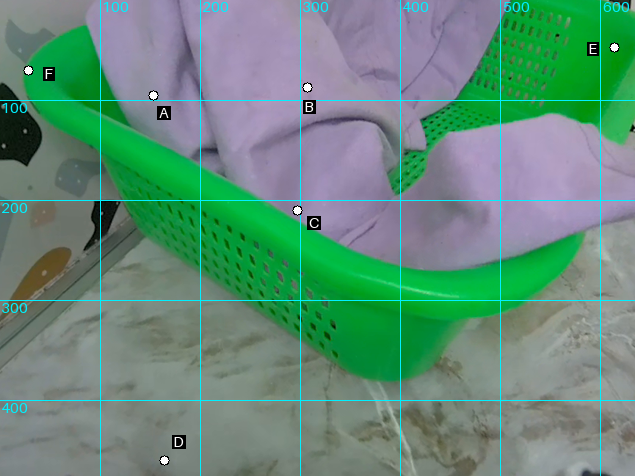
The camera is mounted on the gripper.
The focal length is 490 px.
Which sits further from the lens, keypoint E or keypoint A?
keypoint E
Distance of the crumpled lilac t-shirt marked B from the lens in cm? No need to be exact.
25 cm
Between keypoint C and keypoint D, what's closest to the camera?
keypoint D
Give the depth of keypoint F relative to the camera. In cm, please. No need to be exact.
23 cm
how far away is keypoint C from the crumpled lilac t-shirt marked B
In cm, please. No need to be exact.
6 cm
